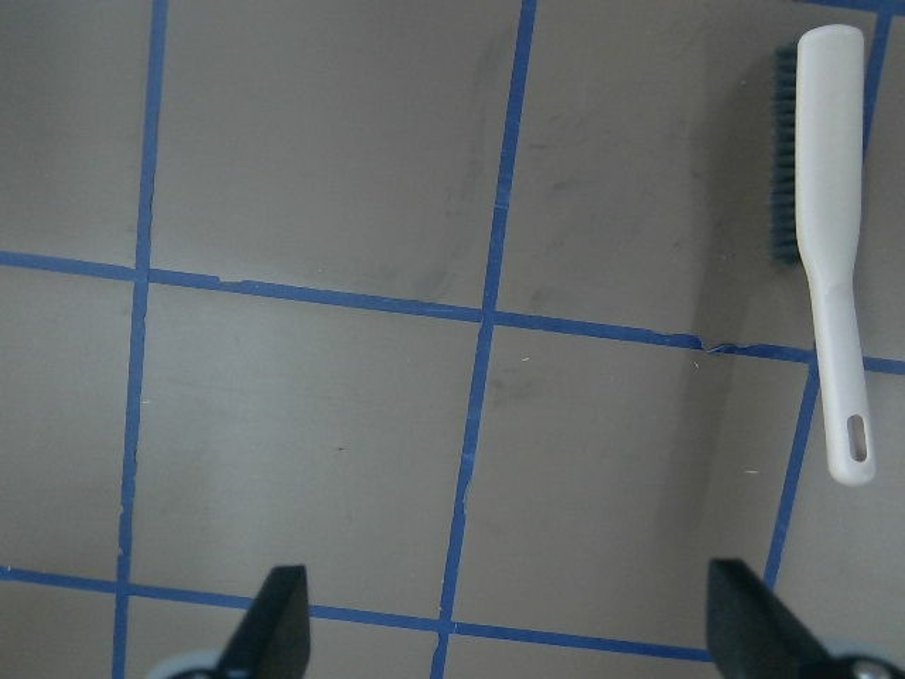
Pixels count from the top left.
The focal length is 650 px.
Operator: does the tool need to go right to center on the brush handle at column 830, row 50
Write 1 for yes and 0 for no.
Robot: 1
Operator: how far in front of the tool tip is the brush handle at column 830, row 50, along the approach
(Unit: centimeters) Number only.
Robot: 24.4
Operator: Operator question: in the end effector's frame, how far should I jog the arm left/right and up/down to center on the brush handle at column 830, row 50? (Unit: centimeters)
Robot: right by 21.0; up by 20.8
